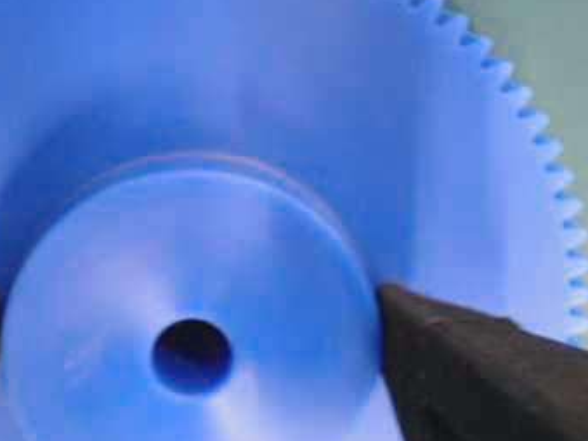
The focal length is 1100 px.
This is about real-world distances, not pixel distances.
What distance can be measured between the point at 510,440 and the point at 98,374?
0.073m

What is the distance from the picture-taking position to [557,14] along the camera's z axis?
0.192 meters

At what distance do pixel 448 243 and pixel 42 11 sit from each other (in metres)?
0.073

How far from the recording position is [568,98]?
0.196 meters

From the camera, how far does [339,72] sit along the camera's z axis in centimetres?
17.2

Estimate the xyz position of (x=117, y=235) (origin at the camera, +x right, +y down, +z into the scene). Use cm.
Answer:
(-2.6, 0.2, 16.2)

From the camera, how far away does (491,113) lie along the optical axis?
0.580ft

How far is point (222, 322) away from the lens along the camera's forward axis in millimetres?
164

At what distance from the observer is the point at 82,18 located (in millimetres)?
167

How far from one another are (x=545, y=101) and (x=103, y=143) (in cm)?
7.8

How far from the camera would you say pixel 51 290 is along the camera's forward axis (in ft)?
0.533

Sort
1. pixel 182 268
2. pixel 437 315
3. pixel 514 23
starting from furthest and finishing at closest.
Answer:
pixel 514 23
pixel 182 268
pixel 437 315

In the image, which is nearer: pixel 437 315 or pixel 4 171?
pixel 437 315

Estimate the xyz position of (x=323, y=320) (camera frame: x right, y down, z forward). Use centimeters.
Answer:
(0.4, 1.5, 16.5)

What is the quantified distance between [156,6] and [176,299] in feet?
0.146

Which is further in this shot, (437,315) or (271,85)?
(271,85)

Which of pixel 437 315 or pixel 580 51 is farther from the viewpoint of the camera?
pixel 580 51

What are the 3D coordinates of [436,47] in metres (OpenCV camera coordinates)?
(0.022, -0.027, 0.174)

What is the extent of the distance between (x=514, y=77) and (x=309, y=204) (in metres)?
0.051

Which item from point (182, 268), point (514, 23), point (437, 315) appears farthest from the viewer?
point (514, 23)

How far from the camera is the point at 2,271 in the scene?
6.71 inches

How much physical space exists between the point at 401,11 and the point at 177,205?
0.046 m

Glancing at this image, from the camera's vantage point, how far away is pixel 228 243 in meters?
0.164
